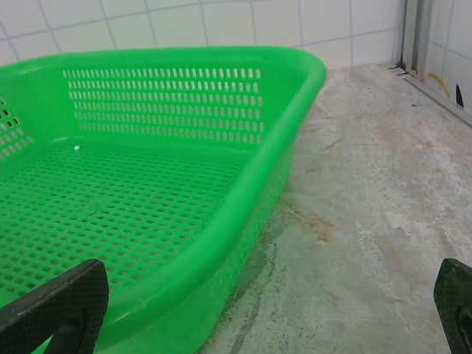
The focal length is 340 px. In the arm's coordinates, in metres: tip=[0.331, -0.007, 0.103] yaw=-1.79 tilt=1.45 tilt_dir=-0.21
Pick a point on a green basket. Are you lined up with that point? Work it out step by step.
Green basket: at (140, 160)
Going straight down, the gripper lands: below the picture
Gap right in the picture ≈ -0.143 m
Gap up in the picture ≈ 0.222 m
Picture right, in the arm's axes = (cos(yaw), sin(yaw)) = (cos(-1.79), sin(-1.79)) = (-0.217, -0.976)
Picture up, in the arm's axes = (-sin(yaw), cos(yaw)) = (0.976, -0.217)
Move = gap right * picture right + gap up * picture up = -0.143 * (-0.217, -0.976) + 0.222 * (0.976, -0.217) = (0.248, 0.091) m
New position = tip + move = (0.331, -0.007) + (0.248, 0.091) = (0.579, 0.084) m
Length of the move = sqrt(0.248^2 + 0.091^2) = 0.264 m
Lined up (within 0.02 m)? 0.264 >= 0.02, so no
